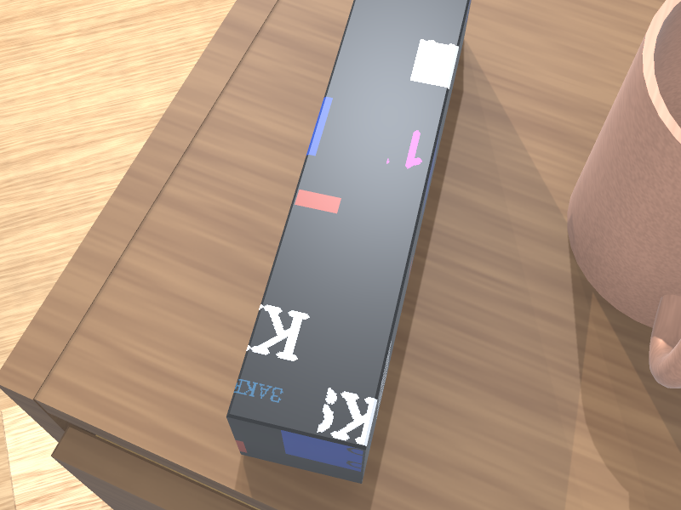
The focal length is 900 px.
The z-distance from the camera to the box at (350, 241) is 26.7 cm.
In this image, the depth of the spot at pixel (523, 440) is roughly 28.5 cm.
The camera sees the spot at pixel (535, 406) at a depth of 29.0 cm.
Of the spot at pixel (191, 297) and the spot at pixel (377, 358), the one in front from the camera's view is the spot at pixel (377, 358).
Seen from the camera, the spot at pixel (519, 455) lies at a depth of 28.3 cm.
